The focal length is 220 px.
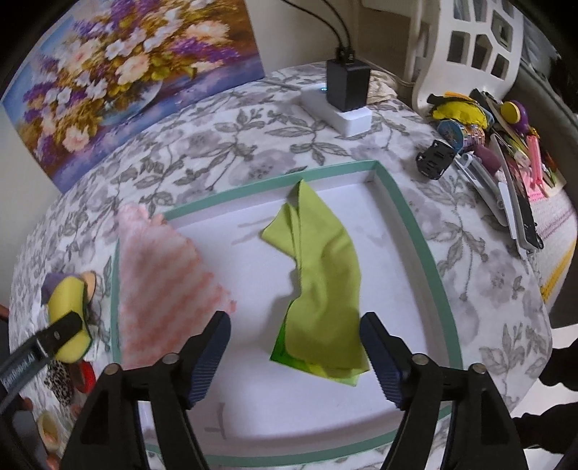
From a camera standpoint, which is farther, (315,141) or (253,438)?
(315,141)

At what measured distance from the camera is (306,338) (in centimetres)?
13.6

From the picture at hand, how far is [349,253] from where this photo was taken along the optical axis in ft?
0.548

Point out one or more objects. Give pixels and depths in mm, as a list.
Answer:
- green cloth [322, 286]: 160 mm
- teal-rimmed tray [405, 213]: 175 mm
- pink striped sock [163, 286]: 155 mm

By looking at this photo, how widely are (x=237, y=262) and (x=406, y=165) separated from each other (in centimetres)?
22.0

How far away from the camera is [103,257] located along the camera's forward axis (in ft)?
0.738

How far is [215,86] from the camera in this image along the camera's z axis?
1.099 ft

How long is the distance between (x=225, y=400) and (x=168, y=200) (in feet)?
0.768

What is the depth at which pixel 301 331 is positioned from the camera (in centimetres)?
14.0

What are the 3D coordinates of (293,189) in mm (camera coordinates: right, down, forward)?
(1, -63, 209)

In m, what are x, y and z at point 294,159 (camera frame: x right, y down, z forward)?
(0.003, -0.111, 0.243)

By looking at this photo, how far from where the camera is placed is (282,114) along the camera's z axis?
0.932 ft

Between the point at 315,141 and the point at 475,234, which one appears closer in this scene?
the point at 475,234

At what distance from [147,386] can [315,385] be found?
127 mm

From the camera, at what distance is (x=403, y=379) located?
6.3 centimetres

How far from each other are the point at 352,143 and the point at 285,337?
23.4cm

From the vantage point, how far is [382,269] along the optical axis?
0.589 feet

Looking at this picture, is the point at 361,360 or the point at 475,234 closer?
the point at 361,360
